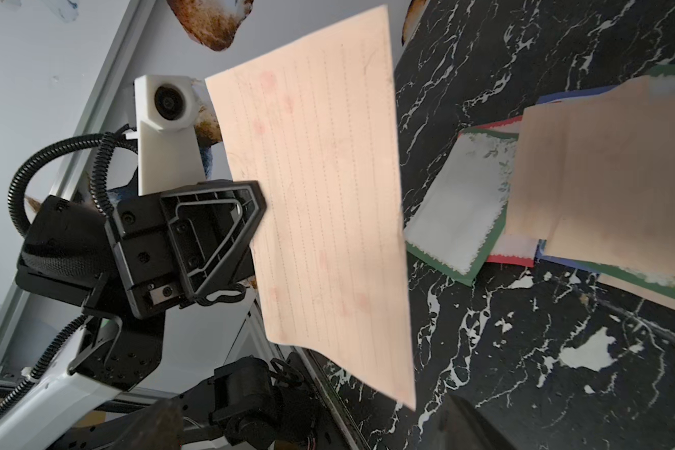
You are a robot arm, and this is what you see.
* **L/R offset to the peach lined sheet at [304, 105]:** left 0.2 inches
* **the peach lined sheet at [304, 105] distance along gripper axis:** 3.4 inches
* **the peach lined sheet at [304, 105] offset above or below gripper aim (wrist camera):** up 2.5 inches
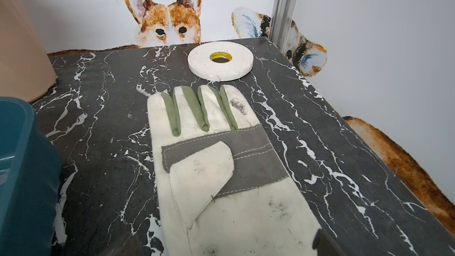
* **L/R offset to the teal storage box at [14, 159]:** left 5.8 inches
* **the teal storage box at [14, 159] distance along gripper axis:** 1.7 inches
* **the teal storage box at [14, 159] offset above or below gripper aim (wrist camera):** up 0.6 inches
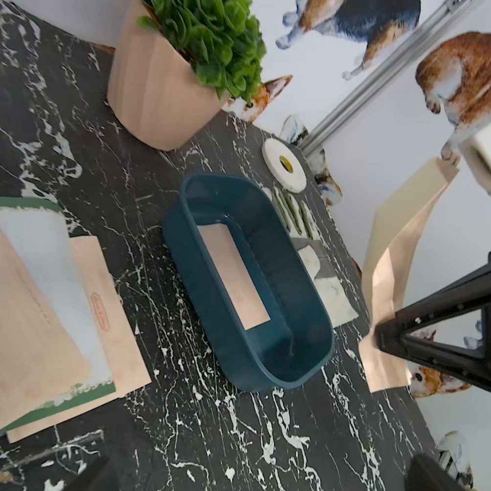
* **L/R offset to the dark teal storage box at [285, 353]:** right 1.1 inches
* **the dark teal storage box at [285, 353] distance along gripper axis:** 11.0 inches
